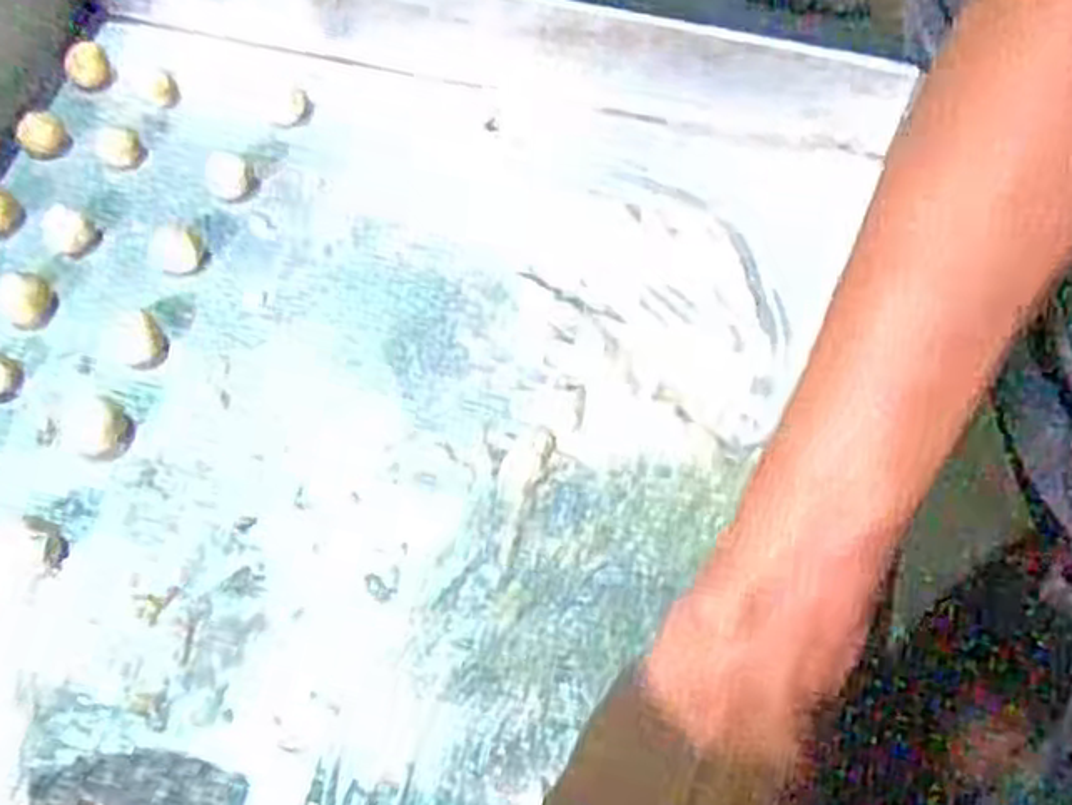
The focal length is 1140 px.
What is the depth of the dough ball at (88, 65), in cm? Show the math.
Opposite edges: (88, 40), (88, 90)
Real size ≈ 2.6 cm
Size in the image = 90 − 40 = 50 px
Depth = focal length × real size ÷ size in the image = 1140 × 2.6 ÷ 50 = 59.3 cm
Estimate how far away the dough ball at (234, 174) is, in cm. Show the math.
Opposite edges: (205, 178), (256, 178)
Real size ≈ 2.5 cm
Size in the image = 256 − 205 = 51 px
Depth = focal length × real size ÷ size in the image = 1140 × 2.5 ÷ 51 = 55.9 cm
